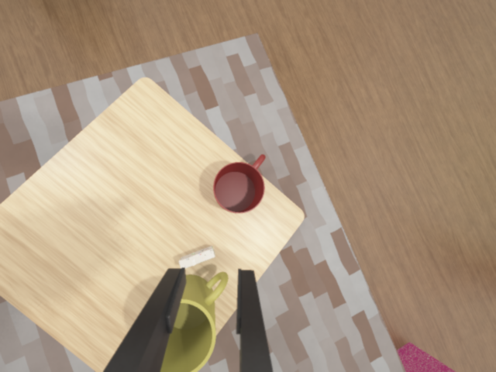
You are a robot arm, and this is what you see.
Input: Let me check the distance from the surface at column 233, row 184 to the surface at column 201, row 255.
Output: About 12.8 cm
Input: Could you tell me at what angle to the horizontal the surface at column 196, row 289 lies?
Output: About 90 deg
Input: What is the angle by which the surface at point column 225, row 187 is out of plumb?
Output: About 90 deg
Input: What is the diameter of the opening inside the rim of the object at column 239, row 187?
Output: About 7.4 cm
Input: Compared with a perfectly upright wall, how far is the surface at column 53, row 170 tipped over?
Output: About 90 deg
